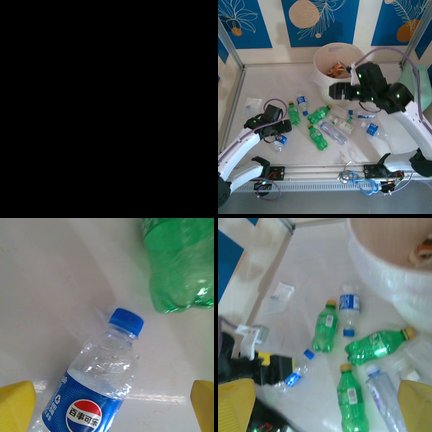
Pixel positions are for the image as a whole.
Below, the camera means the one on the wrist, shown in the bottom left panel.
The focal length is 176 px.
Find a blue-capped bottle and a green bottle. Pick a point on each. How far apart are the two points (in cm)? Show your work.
Blue-capped bottle: at (96, 392), depth ≈ 13.0 cm
Green bottle: at (185, 267), depth ≈ 13.1 cm
Offset across the image ≈ 11.5 cm
Depth offset = 13.1 − 13.0 = 0.1 cm
Straight-line distance = √(offset across the image² + depth offset²) = √(11.5² + 0.1²) = 11.5 cm
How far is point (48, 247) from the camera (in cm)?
16.9
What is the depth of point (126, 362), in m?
0.14
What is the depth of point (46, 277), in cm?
17.0
